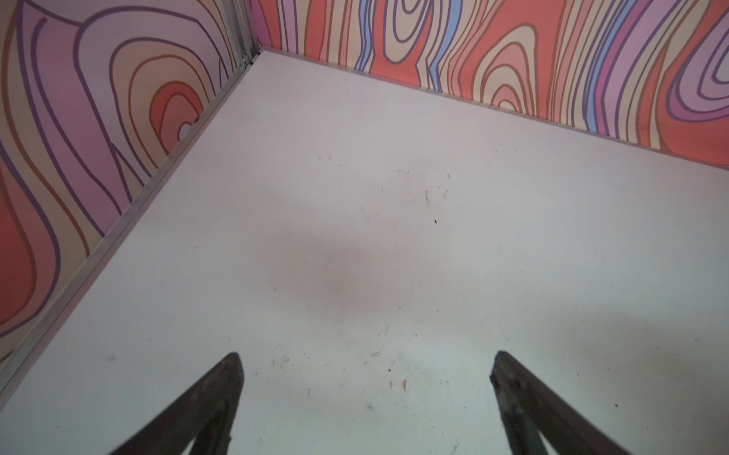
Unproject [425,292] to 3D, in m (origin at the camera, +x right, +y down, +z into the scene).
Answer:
(0.062, 0.069, 0.272)

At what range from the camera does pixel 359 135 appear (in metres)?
0.372

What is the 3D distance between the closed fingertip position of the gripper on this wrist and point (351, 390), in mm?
156

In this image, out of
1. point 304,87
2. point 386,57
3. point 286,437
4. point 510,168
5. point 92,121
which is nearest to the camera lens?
point 286,437

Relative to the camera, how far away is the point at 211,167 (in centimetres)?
31.5

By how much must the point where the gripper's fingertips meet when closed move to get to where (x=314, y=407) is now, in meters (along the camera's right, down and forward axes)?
(-0.043, 0.094, 0.121)

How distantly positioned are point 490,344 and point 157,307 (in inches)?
12.68

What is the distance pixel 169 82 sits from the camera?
0.348 meters

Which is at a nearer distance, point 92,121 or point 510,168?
point 92,121

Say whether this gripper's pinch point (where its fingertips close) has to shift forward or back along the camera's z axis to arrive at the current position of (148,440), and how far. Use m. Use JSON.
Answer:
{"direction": "back", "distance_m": 0.036}

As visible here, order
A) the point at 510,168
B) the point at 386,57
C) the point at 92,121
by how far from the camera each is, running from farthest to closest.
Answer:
the point at 386,57, the point at 510,168, the point at 92,121

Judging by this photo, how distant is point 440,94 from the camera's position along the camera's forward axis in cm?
45.1

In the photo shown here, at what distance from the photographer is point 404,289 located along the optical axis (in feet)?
0.892

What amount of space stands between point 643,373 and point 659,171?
33.2 centimetres

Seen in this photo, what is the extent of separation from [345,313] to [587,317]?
266mm

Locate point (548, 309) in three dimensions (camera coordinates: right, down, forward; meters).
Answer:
(0.200, 0.088, 0.279)

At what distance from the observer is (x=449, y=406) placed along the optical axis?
227 millimetres

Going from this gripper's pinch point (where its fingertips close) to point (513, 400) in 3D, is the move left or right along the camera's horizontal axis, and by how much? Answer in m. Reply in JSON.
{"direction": "right", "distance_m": 0.048}

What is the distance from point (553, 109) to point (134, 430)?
0.671 m

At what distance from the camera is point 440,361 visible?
243mm

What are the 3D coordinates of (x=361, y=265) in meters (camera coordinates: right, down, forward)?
(-0.005, 0.043, 0.278)

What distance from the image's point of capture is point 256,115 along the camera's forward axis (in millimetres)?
364

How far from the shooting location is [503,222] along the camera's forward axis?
328 millimetres

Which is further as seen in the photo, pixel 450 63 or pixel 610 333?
pixel 450 63

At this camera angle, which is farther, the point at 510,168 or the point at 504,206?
the point at 510,168

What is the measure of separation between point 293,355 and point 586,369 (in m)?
0.288

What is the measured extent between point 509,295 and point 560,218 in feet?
0.473
